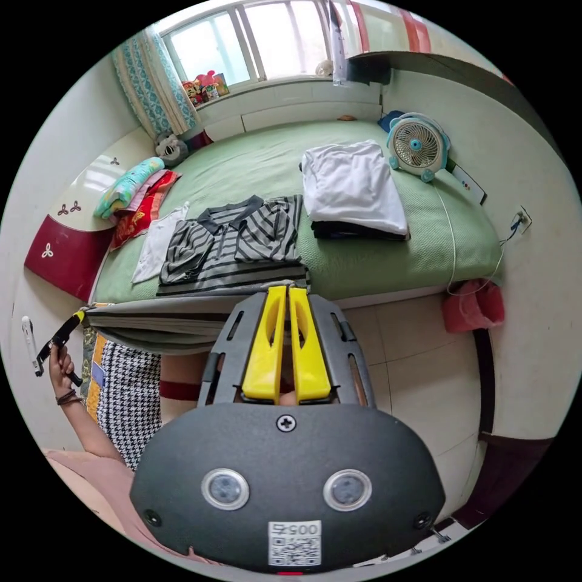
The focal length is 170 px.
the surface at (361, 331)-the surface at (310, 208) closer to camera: surface at (310, 208)
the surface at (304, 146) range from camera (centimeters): 74
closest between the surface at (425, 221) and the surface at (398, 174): surface at (425, 221)
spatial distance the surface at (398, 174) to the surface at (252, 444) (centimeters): 87
